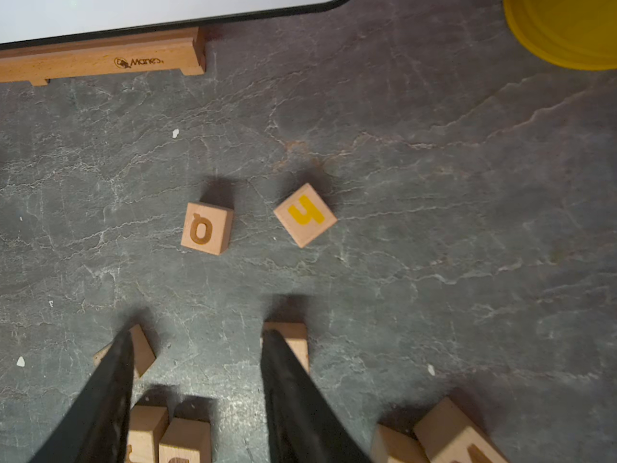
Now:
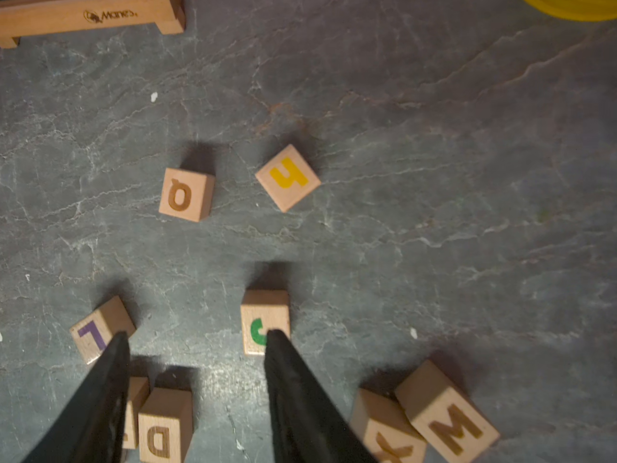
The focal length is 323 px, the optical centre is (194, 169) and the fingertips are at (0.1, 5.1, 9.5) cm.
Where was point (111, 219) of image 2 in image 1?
[133, 249]
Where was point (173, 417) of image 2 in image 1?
[193, 448]
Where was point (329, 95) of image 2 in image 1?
[343, 135]
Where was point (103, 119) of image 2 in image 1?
[127, 153]
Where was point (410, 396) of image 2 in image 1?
[430, 435]
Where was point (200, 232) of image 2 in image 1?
[219, 264]
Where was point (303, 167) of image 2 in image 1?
[320, 204]
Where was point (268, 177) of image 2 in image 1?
[286, 214]
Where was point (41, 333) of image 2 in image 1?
[63, 359]
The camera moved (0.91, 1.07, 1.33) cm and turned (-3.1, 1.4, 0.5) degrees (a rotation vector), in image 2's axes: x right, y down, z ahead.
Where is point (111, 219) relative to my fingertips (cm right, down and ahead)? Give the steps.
In image 1: (133, 249)
Lens distortion: small
Corrected for the turn = (133, 249) rotated by (3.1, -1.4, -0.5) degrees = (126, 232)
Parallax in x = 126 − 111 = 15 px
Pixels from centre = 126 − 194 = -68 px
Depth = (focal length × move right − pixels from centre × move ahead) / parallax = (323 × 0.91 − (-68) × 1.33) / 15 = (293.93 − (-90.44)) / 15 = 384.37 / 15 = 25.6 cm
Right of the camera ≈ -6.5 cm
Down from the camera ≈ 3.7 cm
Offset = (right, down, depth) − fingertips = (-6.5, 3.7, 25.6) − (0.1, 5.1, 9.5) = (-6.6, -1.4, 16.1) cm
Between the fingers? no
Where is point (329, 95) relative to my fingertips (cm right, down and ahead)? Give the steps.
In image 1: (343, 135)
Lens distortion: small, but non-square pixels can throw off triangulation
Depth ≈ 22.3 cm
Right of the camera ≈ 9.4 cm
Down from the camera ≈ -4.8 cm
Offset = (right, down, depth) − fingertips = (9.4, -4.8, 22.3) − (0.1, 5.1, 9.5) = (9.3, -9.9, 12.8) cm
Between the fingers? no
